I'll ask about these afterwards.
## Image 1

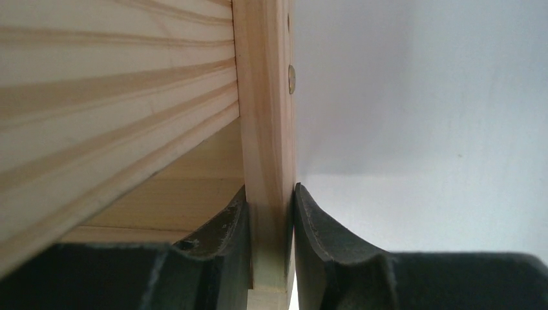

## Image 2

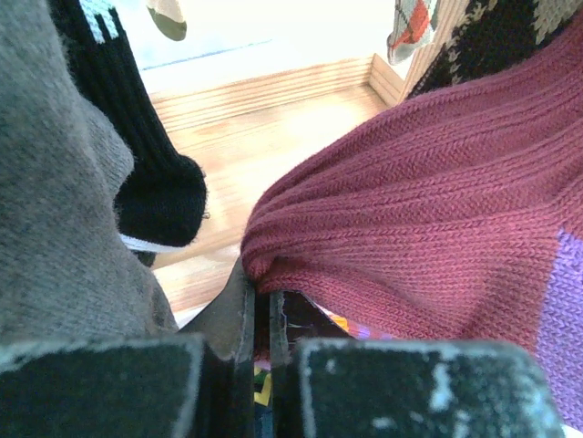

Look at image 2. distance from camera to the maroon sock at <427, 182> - 0.09 meters
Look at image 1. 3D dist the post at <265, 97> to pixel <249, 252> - 0.06 meters
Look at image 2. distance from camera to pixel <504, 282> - 0.09 meters
